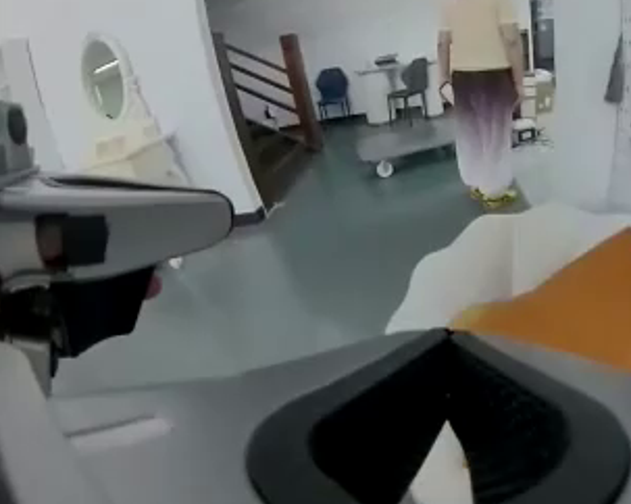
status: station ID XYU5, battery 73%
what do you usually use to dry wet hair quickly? A hair dryer.
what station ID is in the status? XYU5
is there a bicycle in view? No, no bicycle.
Where along the depth axis is the person near (486, 65), counting from the camera? No need to be exact. About 1.1m from the camera.
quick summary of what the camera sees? A room with a greenish floor, a wooden stair railing, a vanity with an oval mirror, chairs in the back and someone standing by a low platform cart, with gripper parts in the foreground.
I'd like to know which is nearer the camera: the spot at (405, 203) or the spot at (346, 84). The spot at (405, 203) is closest.
The spot at (265, 161) is how far from the camera? No need to be exact. That's 2.9m.
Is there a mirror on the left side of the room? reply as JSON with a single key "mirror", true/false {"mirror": true}
